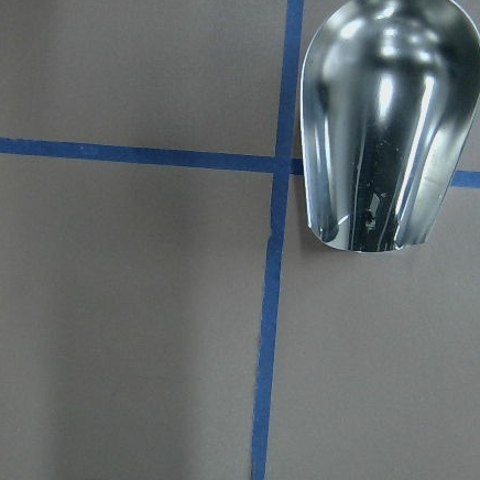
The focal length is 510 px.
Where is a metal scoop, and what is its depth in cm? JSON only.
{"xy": [391, 78], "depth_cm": 28.5}
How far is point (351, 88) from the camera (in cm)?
28.9
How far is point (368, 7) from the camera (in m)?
0.273
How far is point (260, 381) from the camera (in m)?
0.318
